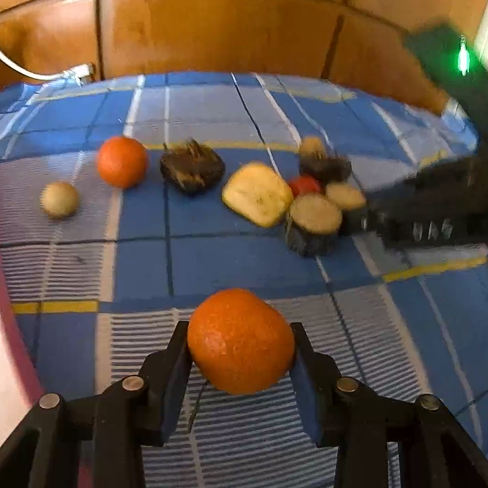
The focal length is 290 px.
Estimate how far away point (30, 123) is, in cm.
24.2
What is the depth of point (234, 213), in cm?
20.0
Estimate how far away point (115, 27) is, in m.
0.297
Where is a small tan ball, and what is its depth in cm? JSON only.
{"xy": [59, 200], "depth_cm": 16.0}
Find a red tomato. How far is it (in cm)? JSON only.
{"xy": [301, 185], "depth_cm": 20.1}
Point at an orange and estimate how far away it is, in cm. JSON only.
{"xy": [241, 342], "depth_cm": 9.3}
